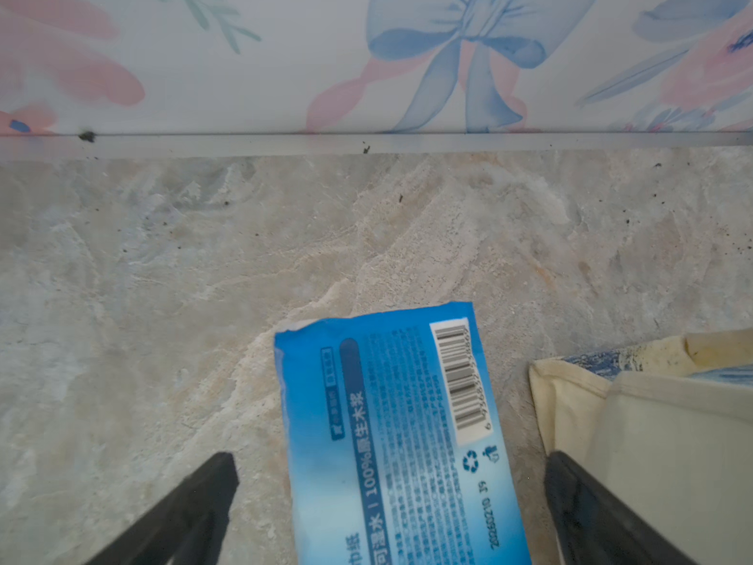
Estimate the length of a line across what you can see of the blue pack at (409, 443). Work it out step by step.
Physical size: about 8.7 cm
Edge pixels: (288, 459), (500, 432)
Size in pixels = sqrt((500 - 288)^2 + (459 - 432)^2) = 214 px
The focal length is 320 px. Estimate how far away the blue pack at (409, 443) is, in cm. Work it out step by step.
Distance = focal length * physical size / size in pixels = 320 * 8.7 / 214 = 13.0 cm
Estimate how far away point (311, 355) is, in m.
0.125
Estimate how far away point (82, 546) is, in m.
0.142
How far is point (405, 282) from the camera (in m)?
0.213
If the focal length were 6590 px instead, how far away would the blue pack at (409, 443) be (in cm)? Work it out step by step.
Distance = focal length * physical size / size in pixels = 6590 * 8.7 / 214 = 267.9 cm
